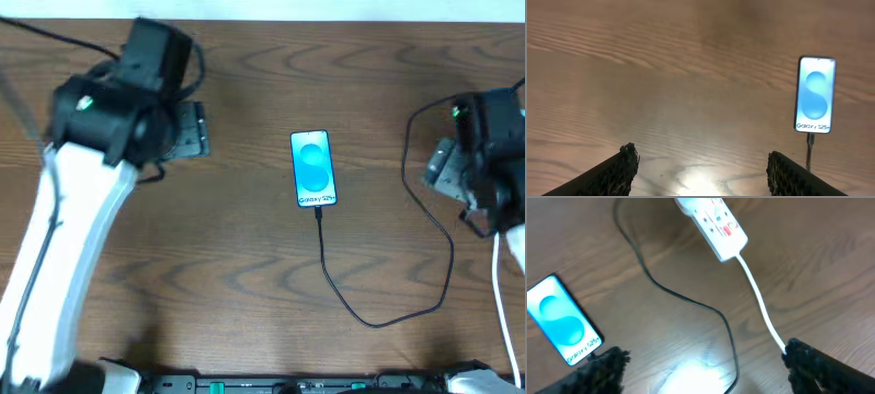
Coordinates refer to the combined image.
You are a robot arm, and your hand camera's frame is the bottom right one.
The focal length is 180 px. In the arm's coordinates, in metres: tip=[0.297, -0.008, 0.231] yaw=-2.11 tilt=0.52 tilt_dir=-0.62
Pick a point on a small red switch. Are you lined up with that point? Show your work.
Small red switch: at (728, 231)
Going straight down, the gripper lands at: (693, 325)
Error right in the image ≈ 0.061 m
Error up in the image ≈ 0.173 m
Image right, in the arm's axes = (cos(yaw), sin(yaw)) = (cos(-2.11), sin(-2.11)) = (-0.513, -0.858)
Image up, in the arm's axes = (-sin(yaw), cos(yaw)) = (0.858, -0.513)
Move = error right * image right + error up * image up = 0.061 * (-0.513, -0.858) + 0.173 * (0.858, -0.513) = (0.117, -0.141) m
New position = tip + move = (0.297, -0.008) + (0.117, -0.141) = (0.414, -0.149) m
Distance to move = sqrt(0.117^2 + (-0.141)^2) = 0.183 m
Lined up (within 0.02 m)? 0.183 >= 0.02, so no
